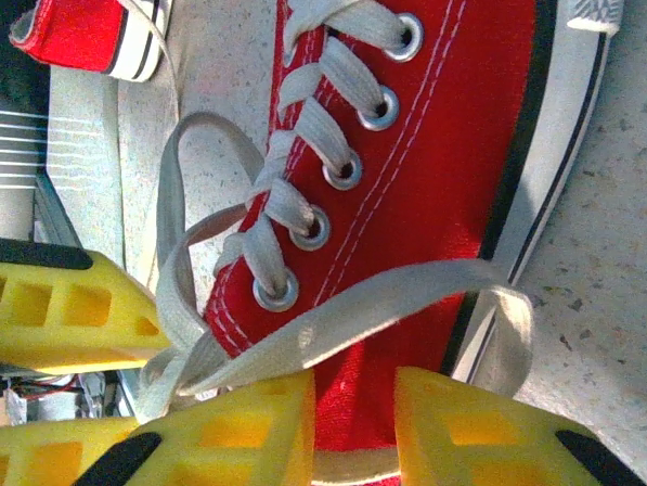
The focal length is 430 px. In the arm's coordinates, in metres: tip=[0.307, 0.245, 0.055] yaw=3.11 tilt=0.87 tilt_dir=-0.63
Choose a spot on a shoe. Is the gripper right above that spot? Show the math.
Shoe: pixel (78, 27)
Where the gripper would land: (357, 386)
Error right in the image ≈ -0.219 m
Error up in the image ≈ 0.151 m
Image right, in the arm's axes = (cos(yaw), sin(yaw)) = (cos(3.11), sin(3.11)) = (-1.000, 0.032)
Image up, in the arm's axes = (-sin(yaw), cos(yaw)) = (-0.032, -1.000)
Move = error right × image right + error up × image up = -0.219 × (-1.000, 0.032) + 0.151 × (-0.032, -1.000) = (0.214, -0.158) m
Target = tip + move = (0.307, 0.245) + (0.214, -0.158) = (0.521, 0.087) m
Length of the move = √(0.214² + (-0.158)²) = 0.266 m
Lined up (within 0.02 m)? 0.266 ≥ 0.02, so no
